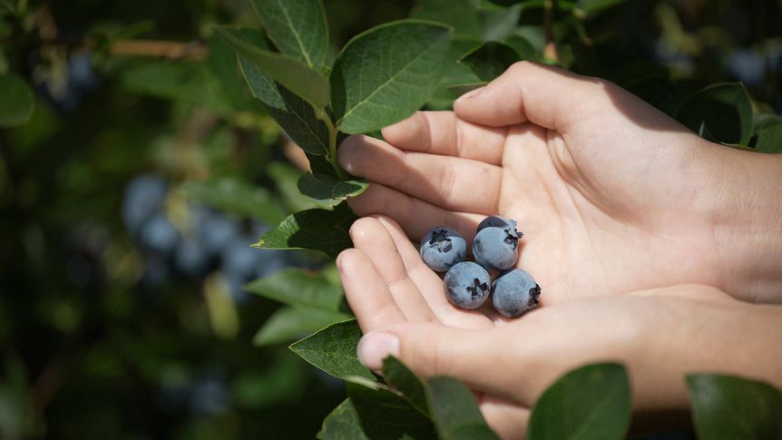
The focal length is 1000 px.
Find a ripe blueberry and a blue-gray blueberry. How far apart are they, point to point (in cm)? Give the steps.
Ripe blueberry: pixel (467, 285), depth ≈ 33.0 cm
Blue-gray blueberry: pixel (514, 293), depth ≈ 33.3 cm
Difference in the image plane ≈ 1.6 cm
Depth difference = 33.3 - 33.0 = 0.3 cm
Distance = √(difference in the image plane² + depth difference²) = √(1.6² + 0.3²) = 1.6 cm
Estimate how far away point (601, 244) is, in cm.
35.6
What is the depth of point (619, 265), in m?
0.35
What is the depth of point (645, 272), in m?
0.35
